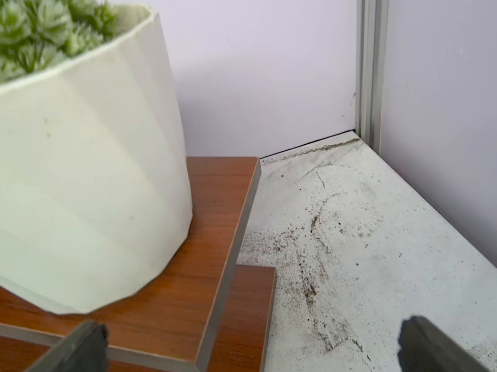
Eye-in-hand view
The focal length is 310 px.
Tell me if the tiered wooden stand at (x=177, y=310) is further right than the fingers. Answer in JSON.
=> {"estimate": false}
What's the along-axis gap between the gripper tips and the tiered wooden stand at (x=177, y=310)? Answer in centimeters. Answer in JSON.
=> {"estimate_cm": 5.2}
